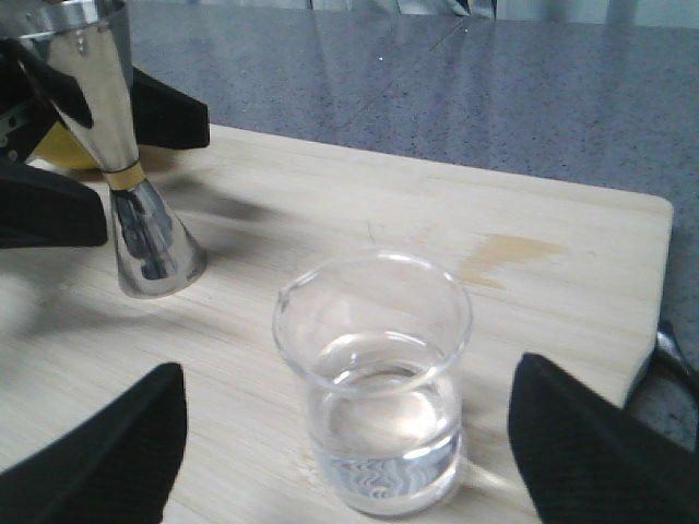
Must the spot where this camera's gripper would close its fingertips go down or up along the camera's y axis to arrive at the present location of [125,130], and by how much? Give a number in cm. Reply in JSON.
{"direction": "up", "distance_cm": 7.7}

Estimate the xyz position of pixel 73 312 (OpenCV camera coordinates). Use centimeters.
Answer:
(-12.2, 2.7, 23.5)

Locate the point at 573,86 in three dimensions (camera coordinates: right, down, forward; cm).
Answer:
(16.9, -12.6, 41.3)

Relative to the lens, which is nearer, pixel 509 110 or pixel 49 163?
pixel 49 163

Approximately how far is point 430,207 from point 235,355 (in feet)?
0.41

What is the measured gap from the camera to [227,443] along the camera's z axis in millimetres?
175

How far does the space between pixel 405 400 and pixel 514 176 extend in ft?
0.51

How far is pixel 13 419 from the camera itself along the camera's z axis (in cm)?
19.2

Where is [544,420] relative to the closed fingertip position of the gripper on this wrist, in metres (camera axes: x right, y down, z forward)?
(0.031, -0.003, -0.027)

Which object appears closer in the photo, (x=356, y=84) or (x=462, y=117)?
(x=462, y=117)

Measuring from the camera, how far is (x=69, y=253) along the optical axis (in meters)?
0.27

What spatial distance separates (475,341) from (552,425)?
4.41 inches

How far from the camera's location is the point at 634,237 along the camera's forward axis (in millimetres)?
237

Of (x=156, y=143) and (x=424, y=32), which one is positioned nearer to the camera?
(x=156, y=143)

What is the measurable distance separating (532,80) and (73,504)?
0.44m

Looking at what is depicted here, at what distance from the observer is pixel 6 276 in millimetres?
261

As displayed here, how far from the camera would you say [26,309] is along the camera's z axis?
240 millimetres

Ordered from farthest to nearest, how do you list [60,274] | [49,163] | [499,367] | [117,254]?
[49,163]
[60,274]
[117,254]
[499,367]

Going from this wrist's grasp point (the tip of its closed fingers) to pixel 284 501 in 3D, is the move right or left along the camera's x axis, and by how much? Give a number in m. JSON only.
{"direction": "left", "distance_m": 0.021}

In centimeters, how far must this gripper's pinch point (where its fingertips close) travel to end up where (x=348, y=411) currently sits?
6.7

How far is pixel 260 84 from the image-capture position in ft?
1.58

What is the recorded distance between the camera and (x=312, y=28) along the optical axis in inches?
23.69

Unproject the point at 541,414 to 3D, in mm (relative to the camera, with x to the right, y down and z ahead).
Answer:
(32, 28, 91)

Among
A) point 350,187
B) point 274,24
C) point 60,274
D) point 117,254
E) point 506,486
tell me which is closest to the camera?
point 506,486

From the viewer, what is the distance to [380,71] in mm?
478

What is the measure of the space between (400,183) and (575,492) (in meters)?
0.23

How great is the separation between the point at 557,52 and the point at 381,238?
0.32m
